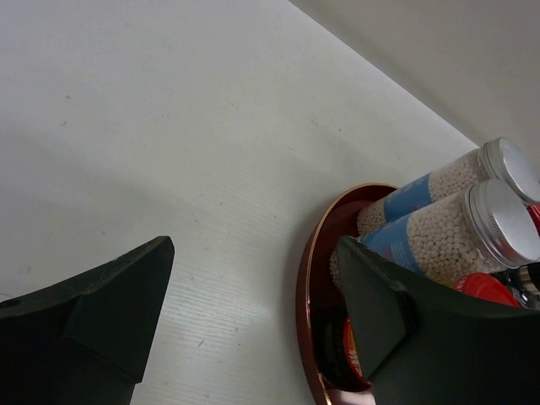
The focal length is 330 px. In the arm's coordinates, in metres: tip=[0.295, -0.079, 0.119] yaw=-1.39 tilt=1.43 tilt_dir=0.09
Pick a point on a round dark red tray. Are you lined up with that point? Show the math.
Round dark red tray: pixel (317, 295)
Where the gripper would land if it went straight down: (174, 296)
Gap right in the image ≈ 0.125 m
Gap up in the image ≈ 0.016 m
Image right, in the arm's axes = (cos(yaw), sin(yaw)) = (cos(-1.39), sin(-1.39)) = (0.180, -0.984)
Image up, in the arm's axes = (-sin(yaw), cos(yaw)) = (0.984, 0.180)
Move = gap right · image right + gap up · image up = 0.125 · (0.180, -0.984) + 0.016 · (0.984, 0.180) = (0.038, -0.120) m
Target = tip + move = (0.295, -0.079) + (0.038, -0.120) = (0.333, -0.199) m
Length of the move = √(0.038² + (-0.120)²) = 0.126 m
Lined up (within 0.02 m)? 0.126 ≥ 0.02, so no
